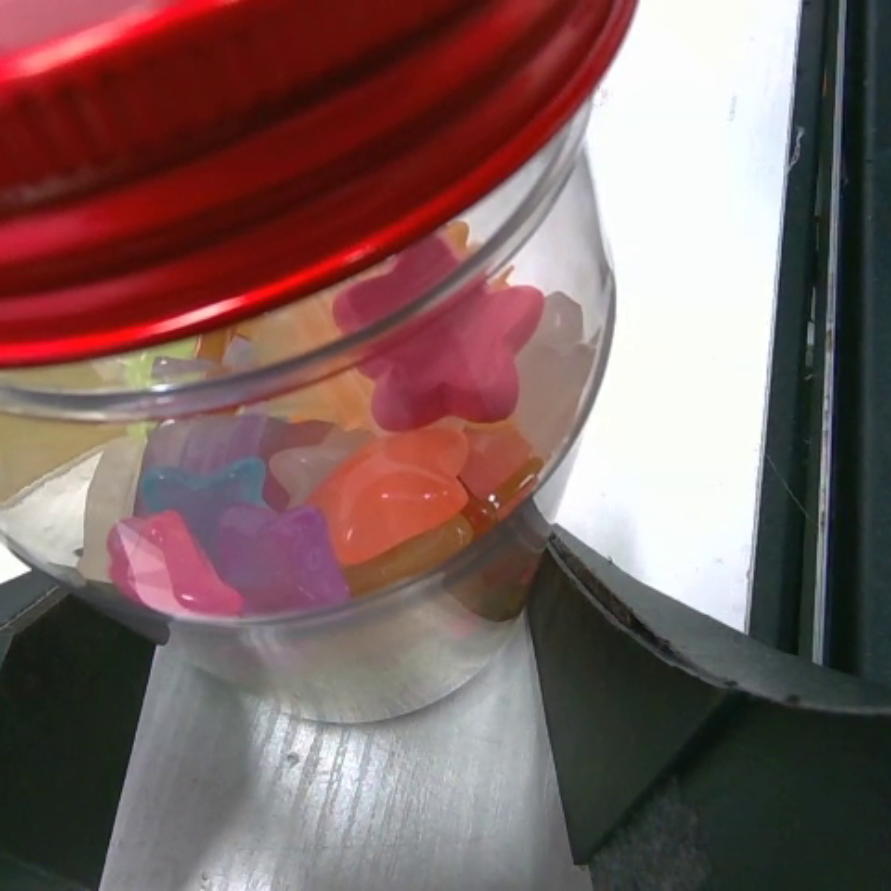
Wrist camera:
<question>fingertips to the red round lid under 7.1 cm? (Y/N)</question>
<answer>N</answer>
